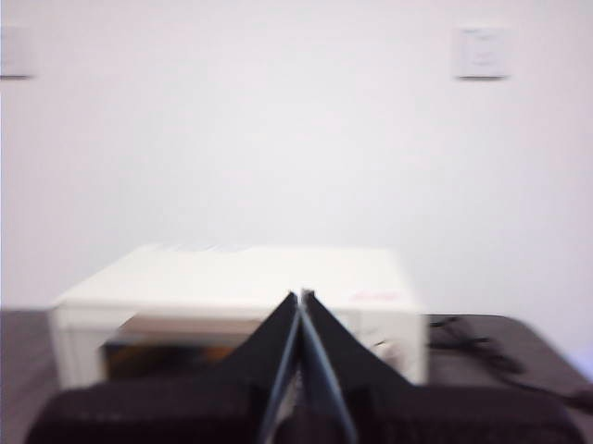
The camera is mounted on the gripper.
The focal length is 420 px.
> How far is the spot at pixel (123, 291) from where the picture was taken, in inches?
Roughly 17.0 in.
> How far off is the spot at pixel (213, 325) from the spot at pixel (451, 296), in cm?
About 60.7 cm apart.
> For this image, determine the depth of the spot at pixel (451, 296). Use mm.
856 mm, roughly.
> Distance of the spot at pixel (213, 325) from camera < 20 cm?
no
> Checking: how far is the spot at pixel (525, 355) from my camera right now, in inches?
Estimated at 27.4 in.
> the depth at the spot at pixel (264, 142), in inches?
I'd say 31.1 in.
